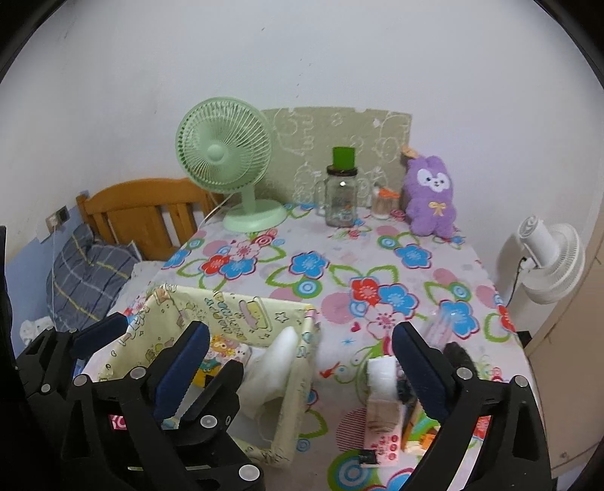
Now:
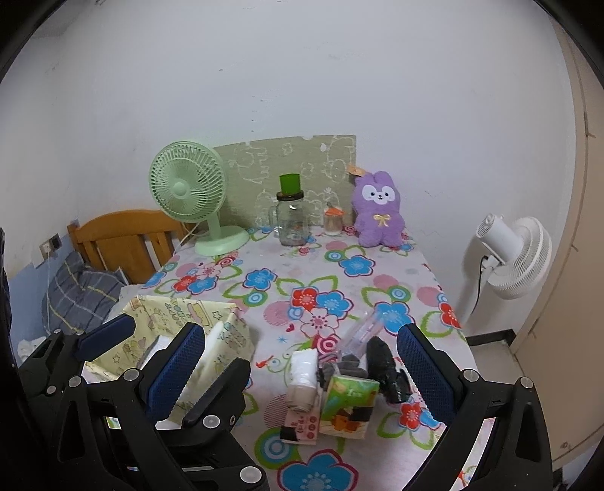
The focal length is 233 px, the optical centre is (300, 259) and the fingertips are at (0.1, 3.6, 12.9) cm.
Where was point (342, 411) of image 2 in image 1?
[432, 429]
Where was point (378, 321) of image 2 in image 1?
[450, 323]
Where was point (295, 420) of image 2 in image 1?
[375, 441]
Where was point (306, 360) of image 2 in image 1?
[385, 371]
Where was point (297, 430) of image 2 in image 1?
[377, 452]
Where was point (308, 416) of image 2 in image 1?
[390, 435]
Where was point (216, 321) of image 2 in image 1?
[282, 325]
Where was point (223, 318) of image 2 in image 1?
[292, 322]
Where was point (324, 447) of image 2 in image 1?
[404, 467]
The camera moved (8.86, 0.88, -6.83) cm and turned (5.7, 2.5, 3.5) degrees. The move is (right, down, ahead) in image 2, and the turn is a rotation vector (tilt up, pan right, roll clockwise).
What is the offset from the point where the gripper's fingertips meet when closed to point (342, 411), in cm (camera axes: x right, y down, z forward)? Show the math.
Match in image 1: (432, 429)
Lens distortion: too large to triangulate
Depth ≈ 21.2 cm
Right of the camera ≈ 4.6 cm
Down from the camera ≈ 16.6 cm
Offset = (right, down, depth) − fingertips = (4.6, 16.6, 21.2) − (0.1, 3.6, 12.9) = (4.5, 13.0, 8.3) cm
If I closed now, would that point be between the fingertips? no
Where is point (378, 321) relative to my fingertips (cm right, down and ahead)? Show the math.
Match in image 1: (450, 323)
Lens distortion: too large to triangulate
Depth ≈ 34.8 cm
Right of the camera ≈ 12.6 cm
Down from the camera ≈ 10.0 cm
Offset = (right, down, depth) − fingertips = (12.6, 10.0, 34.8) − (0.1, 3.6, 12.9) = (12.5, 6.4, 21.9) cm
If I closed now, would that point be between the fingertips? no
